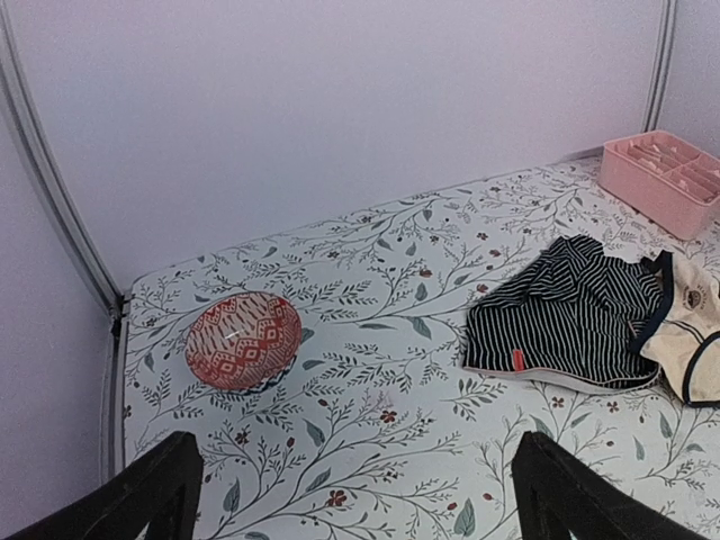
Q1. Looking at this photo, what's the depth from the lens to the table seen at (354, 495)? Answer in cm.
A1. about 27.8 cm

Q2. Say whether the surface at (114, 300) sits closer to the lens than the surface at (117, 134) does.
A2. no

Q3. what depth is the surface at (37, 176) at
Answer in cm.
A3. about 35.0 cm

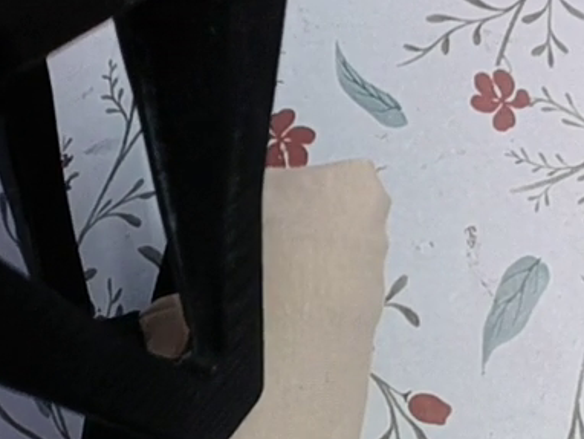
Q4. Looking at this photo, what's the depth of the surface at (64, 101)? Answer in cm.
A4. about 15.1 cm

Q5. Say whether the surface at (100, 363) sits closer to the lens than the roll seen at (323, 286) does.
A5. yes

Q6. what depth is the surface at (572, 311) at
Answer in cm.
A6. about 11.9 cm

